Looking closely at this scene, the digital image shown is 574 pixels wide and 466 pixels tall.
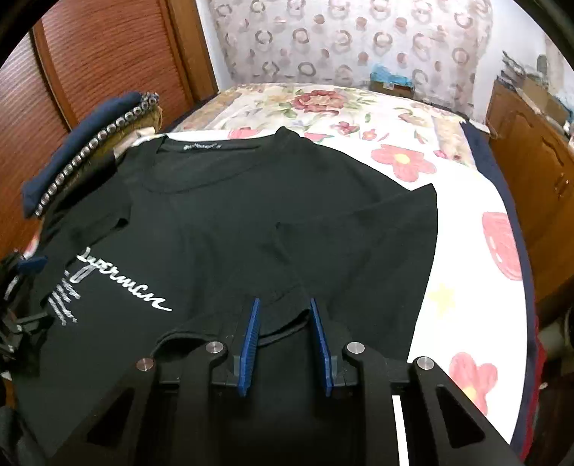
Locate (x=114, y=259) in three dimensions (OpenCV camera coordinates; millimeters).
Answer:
(-135, 18, 150)

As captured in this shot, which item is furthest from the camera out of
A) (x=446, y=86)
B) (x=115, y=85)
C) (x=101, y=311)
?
(x=446, y=86)

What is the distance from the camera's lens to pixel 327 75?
160.3 centimetres

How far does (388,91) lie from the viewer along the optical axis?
4.314ft

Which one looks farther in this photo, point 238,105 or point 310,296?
point 238,105

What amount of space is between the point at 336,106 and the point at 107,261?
102.0cm

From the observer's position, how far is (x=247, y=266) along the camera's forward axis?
0.14 meters

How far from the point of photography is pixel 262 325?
111mm

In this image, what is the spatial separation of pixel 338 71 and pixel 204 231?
1.95m

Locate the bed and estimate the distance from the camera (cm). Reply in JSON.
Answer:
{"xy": [456, 221], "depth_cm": 15.5}

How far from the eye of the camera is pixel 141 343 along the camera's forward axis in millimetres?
108

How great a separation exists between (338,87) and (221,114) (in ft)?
2.08

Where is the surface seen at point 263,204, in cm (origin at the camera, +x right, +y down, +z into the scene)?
(-1.6, -2.0, 16.9)

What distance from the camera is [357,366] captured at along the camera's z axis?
6.4 centimetres

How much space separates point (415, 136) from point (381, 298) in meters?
0.83

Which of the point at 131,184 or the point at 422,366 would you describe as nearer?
the point at 422,366

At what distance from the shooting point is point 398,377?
0.197 feet

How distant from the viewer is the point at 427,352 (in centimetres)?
10.3
